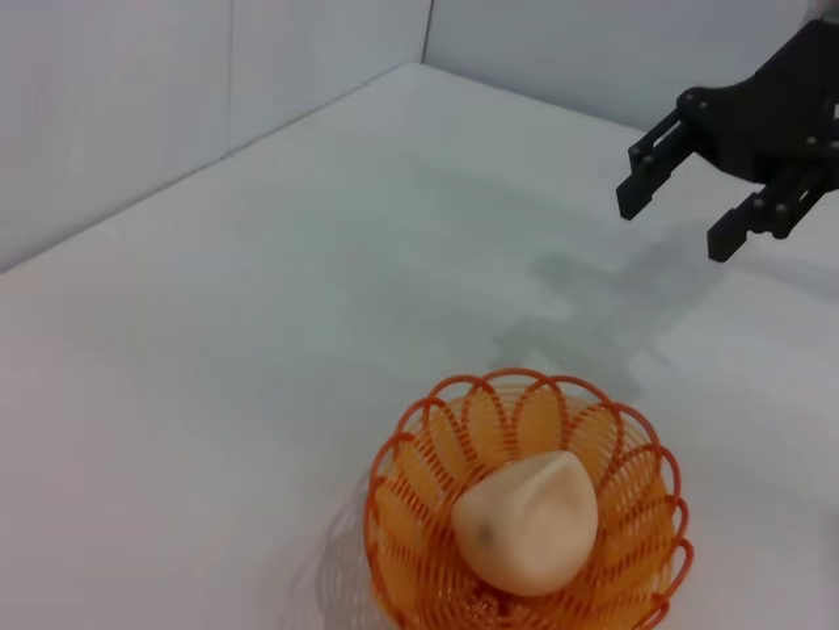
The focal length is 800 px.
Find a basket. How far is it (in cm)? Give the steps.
Position in the image: (452, 439)
Endpoints: (367, 499), (683, 499)
Span in pixels = 683 - 367 = 316 px
Physical span ≈ 14.0 cm
Depth = focal length · physical span / span in pixels = 800 · 14.0 / 316 = 35.4 cm
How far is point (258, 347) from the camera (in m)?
0.47
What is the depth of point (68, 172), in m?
0.51
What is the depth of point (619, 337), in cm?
54.2
